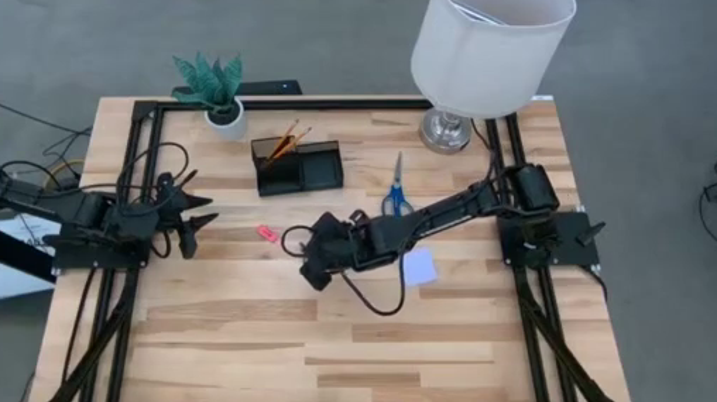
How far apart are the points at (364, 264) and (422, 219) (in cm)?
12.7
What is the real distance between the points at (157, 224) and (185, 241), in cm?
6.6
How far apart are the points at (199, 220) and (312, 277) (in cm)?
26.0
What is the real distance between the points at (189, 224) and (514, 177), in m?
0.608
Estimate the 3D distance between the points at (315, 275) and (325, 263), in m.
0.121
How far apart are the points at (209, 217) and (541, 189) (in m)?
0.630
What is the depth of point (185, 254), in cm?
88.1
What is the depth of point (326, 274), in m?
0.888
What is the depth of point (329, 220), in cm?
88.3
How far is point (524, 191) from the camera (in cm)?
68.9
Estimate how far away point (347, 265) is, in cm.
79.2
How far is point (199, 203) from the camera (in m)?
0.971
